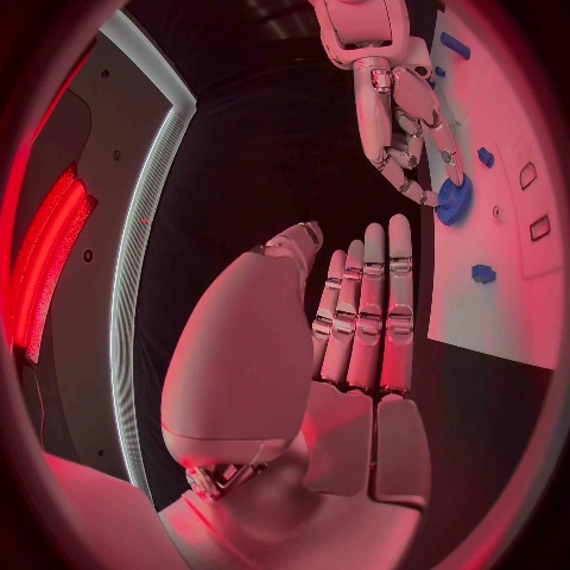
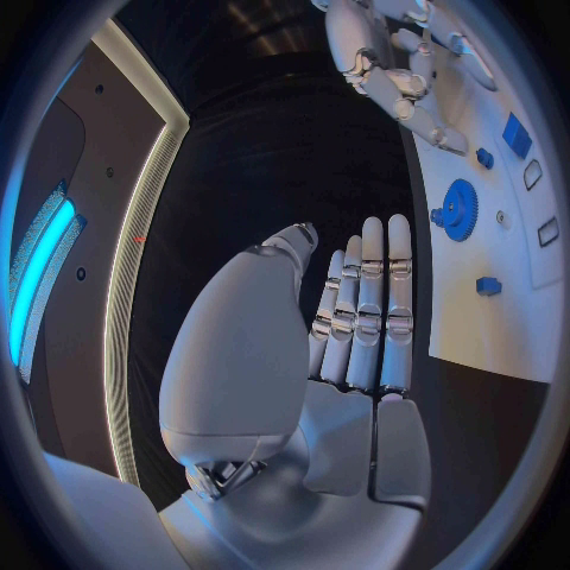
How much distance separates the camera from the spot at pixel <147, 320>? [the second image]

About 88 cm

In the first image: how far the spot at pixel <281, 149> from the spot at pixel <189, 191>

About 65 cm

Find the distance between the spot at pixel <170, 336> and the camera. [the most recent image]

About 78 cm

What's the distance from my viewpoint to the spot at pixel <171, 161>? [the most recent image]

About 106 cm

